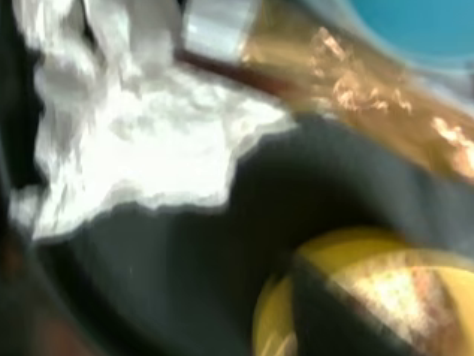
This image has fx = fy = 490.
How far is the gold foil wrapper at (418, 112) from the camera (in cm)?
17.5
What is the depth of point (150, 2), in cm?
17.8
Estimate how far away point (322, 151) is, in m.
0.224
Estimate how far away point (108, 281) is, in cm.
23.1
